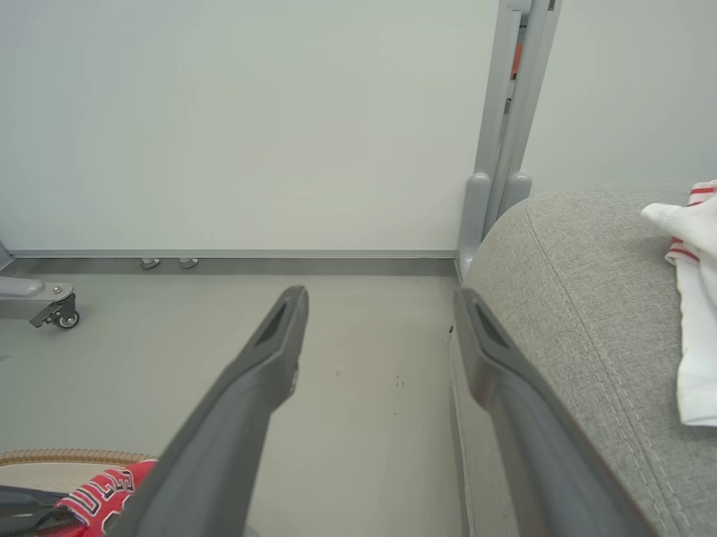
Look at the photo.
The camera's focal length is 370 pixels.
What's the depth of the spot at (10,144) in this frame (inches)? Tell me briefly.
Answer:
Around 23.0 inches.
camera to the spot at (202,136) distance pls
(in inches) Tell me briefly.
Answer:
Close to 22.2 inches.
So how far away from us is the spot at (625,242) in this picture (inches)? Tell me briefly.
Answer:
About 9.4 inches from the camera.
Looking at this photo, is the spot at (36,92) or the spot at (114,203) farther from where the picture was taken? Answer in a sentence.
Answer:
My answer is the spot at (114,203).
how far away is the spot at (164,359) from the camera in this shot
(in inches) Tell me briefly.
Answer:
Roughly 23.4 inches from the viewpoint.
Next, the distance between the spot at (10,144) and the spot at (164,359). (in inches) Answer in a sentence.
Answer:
That's roughly 17.0 inches.
